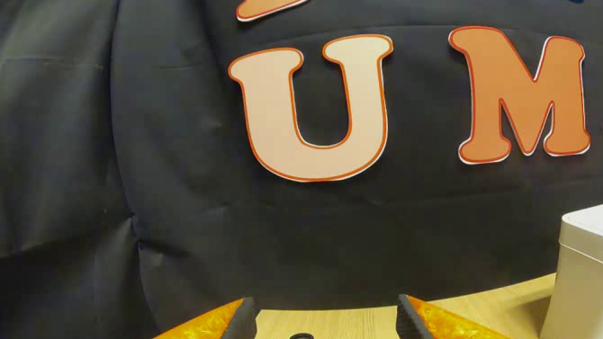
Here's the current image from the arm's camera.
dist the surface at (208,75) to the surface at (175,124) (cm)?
about 14.8 centimeters

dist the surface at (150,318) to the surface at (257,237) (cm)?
about 33.5 centimeters

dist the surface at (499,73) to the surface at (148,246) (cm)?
about 81.6 centimeters

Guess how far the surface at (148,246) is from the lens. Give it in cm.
about 52.5 centimeters

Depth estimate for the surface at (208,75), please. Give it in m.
about 0.601 meters

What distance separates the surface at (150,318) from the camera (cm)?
about 48.0 centimeters

